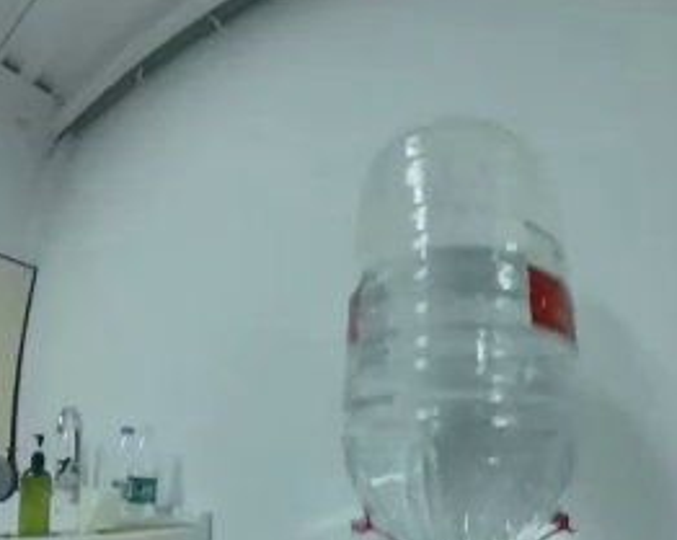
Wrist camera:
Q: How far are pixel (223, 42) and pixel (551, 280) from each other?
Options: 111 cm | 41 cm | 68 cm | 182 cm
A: 182 cm
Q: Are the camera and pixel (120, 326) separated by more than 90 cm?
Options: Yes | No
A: Yes
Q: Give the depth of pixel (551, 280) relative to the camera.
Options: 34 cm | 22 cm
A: 34 cm
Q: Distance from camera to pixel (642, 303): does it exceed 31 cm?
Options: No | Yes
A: Yes
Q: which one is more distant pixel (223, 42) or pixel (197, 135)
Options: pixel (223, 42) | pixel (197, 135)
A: pixel (223, 42)
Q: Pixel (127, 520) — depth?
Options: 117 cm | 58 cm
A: 58 cm
